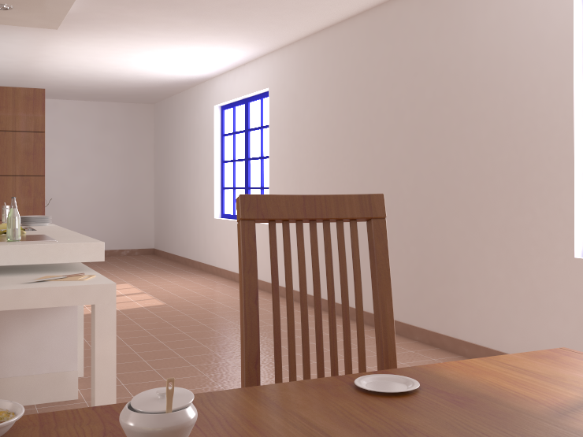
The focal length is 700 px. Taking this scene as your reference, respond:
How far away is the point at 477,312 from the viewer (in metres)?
4.45

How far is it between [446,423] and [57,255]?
2.87 metres

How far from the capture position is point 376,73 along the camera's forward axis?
213 inches

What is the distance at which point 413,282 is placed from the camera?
5.05 metres

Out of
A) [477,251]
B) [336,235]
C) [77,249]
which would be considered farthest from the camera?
[336,235]

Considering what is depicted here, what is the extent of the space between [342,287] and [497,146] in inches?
118

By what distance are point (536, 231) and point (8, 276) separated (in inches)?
112

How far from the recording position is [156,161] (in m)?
11.4

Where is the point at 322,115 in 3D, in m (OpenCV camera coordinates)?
(0.28, -0.92, 6.22)

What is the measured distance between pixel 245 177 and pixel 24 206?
8.82 feet

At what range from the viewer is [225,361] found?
4.40 m

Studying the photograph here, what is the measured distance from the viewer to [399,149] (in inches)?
203

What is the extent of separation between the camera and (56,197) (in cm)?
1088

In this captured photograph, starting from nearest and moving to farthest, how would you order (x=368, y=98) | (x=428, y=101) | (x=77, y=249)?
(x=77, y=249) < (x=428, y=101) < (x=368, y=98)

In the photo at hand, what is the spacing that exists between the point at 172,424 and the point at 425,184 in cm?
422

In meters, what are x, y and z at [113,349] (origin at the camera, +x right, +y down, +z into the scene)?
(-0.81, 0.59, 3.18)

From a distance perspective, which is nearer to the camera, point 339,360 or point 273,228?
point 273,228

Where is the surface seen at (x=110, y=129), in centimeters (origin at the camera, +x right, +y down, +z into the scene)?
(-293, -144, 1120)

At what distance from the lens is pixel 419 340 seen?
16.4ft

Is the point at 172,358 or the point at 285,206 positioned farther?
the point at 172,358

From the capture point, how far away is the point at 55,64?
783 centimetres

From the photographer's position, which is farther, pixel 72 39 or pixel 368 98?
pixel 72 39

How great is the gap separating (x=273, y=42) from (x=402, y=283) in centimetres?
284
